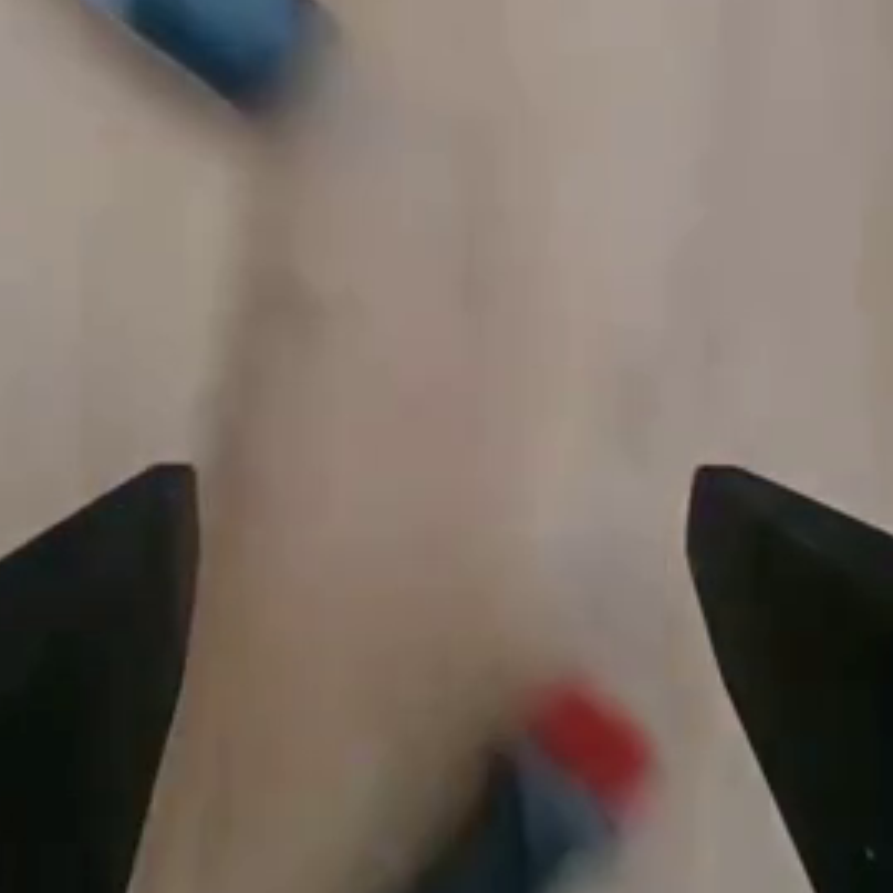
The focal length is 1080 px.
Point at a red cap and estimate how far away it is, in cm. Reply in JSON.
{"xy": [585, 735], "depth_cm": 13.8}
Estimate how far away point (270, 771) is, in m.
0.130
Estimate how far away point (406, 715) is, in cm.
13.5
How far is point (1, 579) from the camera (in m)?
0.079
